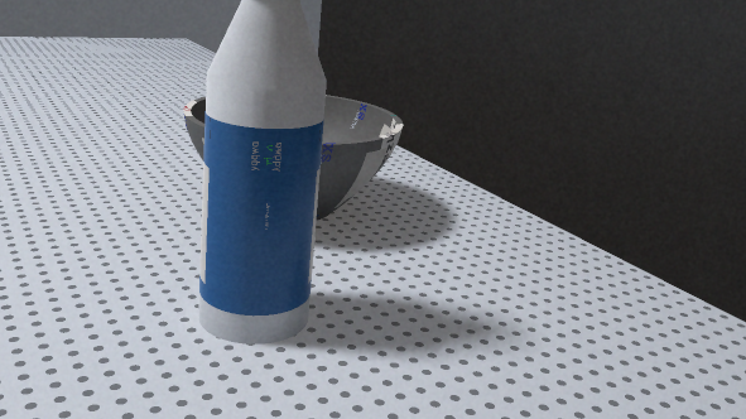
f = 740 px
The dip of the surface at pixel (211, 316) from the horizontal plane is 90 degrees.
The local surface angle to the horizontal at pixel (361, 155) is 73 degrees.
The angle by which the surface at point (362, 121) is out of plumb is 20 degrees.
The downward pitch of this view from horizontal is 20 degrees.
